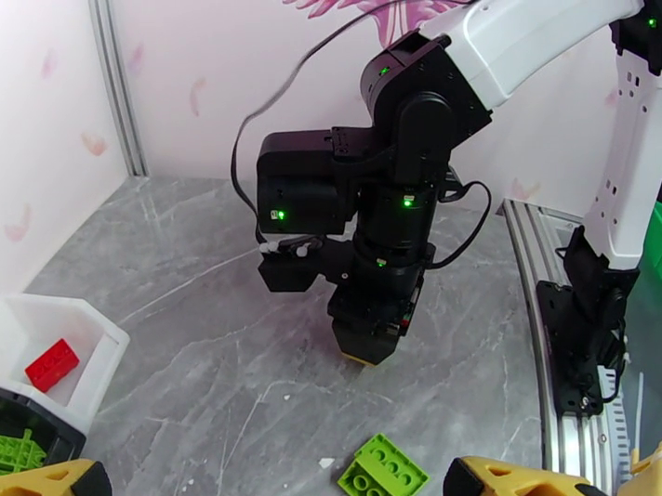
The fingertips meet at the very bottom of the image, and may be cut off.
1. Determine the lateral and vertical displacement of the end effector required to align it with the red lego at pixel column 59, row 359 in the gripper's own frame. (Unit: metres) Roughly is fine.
You'd move 0.25 m left and 0.15 m down.
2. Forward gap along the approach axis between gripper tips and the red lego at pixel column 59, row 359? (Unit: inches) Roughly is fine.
10 in from the fingertips.
